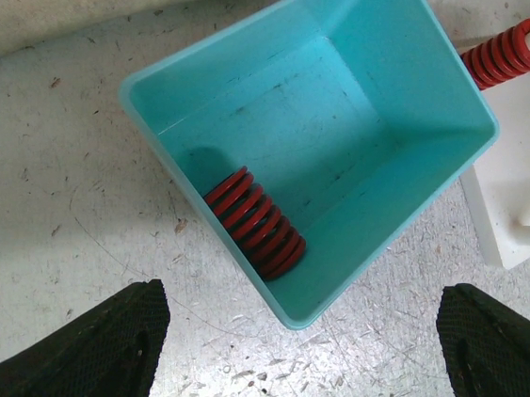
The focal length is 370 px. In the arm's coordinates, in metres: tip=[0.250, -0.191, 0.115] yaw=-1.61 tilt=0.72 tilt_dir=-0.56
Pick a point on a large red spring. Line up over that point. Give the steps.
Large red spring: pixel (247, 213)
Spot straight below the gripper: (263, 286)
Gap right in the image ≈ 0.004 m
Gap up in the image ≈ 0.029 m
Image right, in the arm's axes = (cos(yaw), sin(yaw)) = (cos(-1.61), sin(-1.61)) = (-0.039, -0.999)
Image up, in the arm's axes = (-sin(yaw), cos(yaw)) = (0.999, -0.039)
Move = gap right * image right + gap up * image up = 0.004 * (-0.039, -0.999) + 0.029 * (0.999, -0.039) = (0.029, -0.005) m
Goal = tip + move = (0.250, -0.191) + (0.029, -0.005) = (0.279, -0.196) m
Length of the move = sqrt(0.029^2 + (-0.005)^2) = 0.029 m
Lined up before the move (within 0.02 m)? 0.029 >= 0.02, so no
